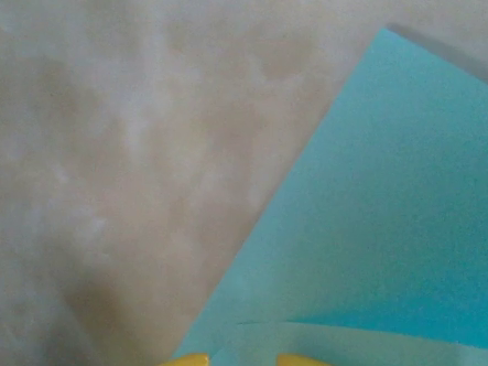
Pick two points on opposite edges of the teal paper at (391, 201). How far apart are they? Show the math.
Actual size ≈ 5.5 cm
Edges: (388, 329), (397, 35)
Size in pixels = √((397 − 388)² + (329 − 35)²) = 294 px
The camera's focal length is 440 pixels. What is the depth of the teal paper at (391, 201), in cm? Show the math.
Distance = focal length × actual size / size in pixels = 440 × 5.5 / 294 = 8.2 cm
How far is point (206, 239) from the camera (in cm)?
10.6
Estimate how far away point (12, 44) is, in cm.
14.1
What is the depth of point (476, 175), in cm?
7.3
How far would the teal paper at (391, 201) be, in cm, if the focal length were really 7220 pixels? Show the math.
Distance = focal length × actual size / size in pixels = 7220 × 5.5 / 294 = 135.1 cm
